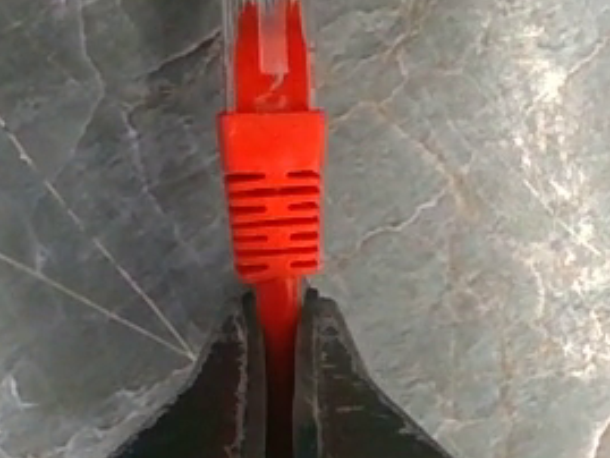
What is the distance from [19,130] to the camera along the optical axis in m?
0.14

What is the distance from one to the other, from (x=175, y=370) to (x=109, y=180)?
3.2 cm

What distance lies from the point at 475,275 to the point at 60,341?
0.07m

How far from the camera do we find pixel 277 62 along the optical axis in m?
0.12

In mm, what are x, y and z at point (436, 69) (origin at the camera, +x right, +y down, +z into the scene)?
(19, -24, 145)

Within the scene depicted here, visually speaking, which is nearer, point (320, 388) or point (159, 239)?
point (320, 388)

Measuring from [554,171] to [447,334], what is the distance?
31 millimetres

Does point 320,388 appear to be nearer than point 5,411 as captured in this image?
Yes

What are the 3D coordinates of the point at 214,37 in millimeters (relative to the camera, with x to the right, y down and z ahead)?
(-13, -27, 139)

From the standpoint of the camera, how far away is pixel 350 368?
113mm

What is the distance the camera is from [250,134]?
116 millimetres

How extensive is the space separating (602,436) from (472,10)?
7.7cm

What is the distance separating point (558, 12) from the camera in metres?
0.14

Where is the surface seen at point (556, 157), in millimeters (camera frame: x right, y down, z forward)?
(39, -11, 152)

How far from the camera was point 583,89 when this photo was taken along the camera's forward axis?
14.9 cm

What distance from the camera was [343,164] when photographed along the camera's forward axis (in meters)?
0.15

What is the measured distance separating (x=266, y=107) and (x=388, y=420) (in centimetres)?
4.1

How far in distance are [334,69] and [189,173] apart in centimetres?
2.6

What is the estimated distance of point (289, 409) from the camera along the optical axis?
112 millimetres

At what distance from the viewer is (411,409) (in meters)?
0.16
